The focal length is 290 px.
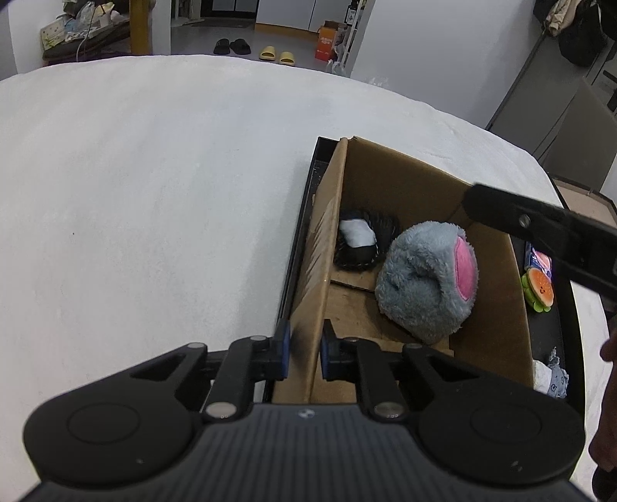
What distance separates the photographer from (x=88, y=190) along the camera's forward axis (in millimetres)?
237

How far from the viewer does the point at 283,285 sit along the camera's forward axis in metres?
0.224

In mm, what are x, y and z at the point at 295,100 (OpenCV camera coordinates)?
(-15, -238, 401)

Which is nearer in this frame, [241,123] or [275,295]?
[275,295]

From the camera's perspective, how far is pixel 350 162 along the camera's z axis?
205 mm

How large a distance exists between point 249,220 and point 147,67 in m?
0.448

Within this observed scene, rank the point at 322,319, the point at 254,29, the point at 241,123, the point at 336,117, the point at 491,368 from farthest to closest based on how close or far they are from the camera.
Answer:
1. the point at 254,29
2. the point at 336,117
3. the point at 241,123
4. the point at 491,368
5. the point at 322,319

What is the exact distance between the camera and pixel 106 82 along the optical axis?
0.369 metres

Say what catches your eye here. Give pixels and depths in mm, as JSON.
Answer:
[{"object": "black-white toy", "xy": [361, 241], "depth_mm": 219}, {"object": "white bed", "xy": [154, 193], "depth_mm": 250}, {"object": "corrugated cardboard box", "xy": [420, 185], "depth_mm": 209}, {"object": "fluffy grey-pink plush", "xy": [428, 282], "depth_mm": 176}]

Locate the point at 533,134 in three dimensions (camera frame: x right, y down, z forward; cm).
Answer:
(105.0, -55.1, 91.9)

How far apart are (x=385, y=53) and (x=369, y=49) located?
0.080m

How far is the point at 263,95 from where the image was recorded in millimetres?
393

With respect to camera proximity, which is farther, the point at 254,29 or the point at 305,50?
the point at 254,29

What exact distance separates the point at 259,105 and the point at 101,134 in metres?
0.229

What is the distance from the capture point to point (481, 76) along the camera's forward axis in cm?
103.7

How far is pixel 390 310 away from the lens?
19.1 centimetres

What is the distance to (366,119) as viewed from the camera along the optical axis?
41.0cm

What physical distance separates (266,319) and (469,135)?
53.5 cm
